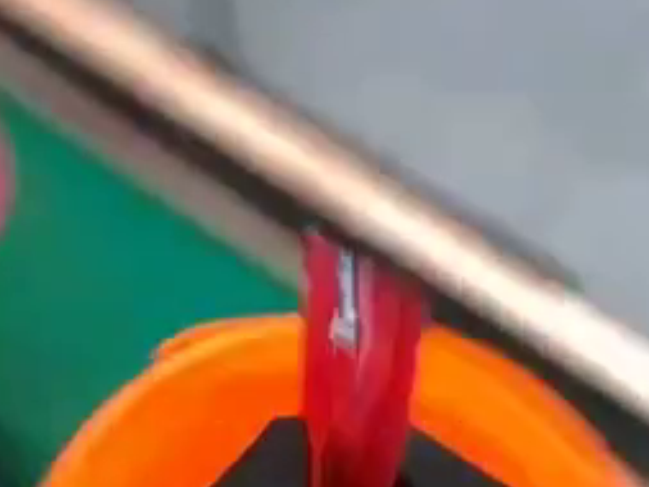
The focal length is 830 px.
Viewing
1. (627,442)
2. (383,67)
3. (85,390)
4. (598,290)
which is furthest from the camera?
(383,67)

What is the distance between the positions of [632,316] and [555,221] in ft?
0.59

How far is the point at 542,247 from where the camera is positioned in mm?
1283

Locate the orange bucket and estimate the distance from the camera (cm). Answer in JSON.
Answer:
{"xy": [209, 437], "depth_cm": 23.1}

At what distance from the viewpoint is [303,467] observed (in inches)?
3.43

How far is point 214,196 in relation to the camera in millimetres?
356

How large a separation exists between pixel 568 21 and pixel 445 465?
1464 mm

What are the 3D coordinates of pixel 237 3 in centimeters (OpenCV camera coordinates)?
(-15.8, -42.4, 151.1)

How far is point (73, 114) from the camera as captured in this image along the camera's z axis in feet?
1.25

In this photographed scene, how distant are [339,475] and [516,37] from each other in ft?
4.72

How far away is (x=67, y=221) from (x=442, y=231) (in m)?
0.16

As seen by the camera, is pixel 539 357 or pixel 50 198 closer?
pixel 539 357

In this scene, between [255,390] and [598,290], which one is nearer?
[255,390]

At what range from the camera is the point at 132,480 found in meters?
0.22

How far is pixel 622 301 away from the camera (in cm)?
124.0

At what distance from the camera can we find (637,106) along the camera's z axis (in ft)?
4.49

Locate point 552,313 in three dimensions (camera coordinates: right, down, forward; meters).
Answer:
(0.085, 0.027, 0.318)

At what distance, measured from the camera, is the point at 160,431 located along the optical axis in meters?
0.22
